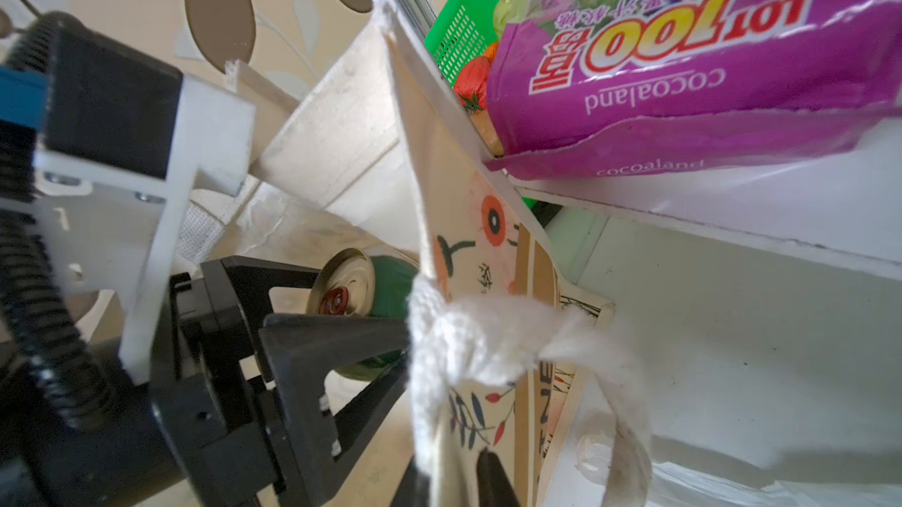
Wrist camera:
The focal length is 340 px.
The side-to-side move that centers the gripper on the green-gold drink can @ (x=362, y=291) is 4.3 cm to the left.
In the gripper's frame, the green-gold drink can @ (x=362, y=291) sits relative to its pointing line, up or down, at 0.9 cm up.
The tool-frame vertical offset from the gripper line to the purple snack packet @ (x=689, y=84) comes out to 9.2 cm up.
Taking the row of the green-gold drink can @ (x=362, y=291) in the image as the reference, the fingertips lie below it.
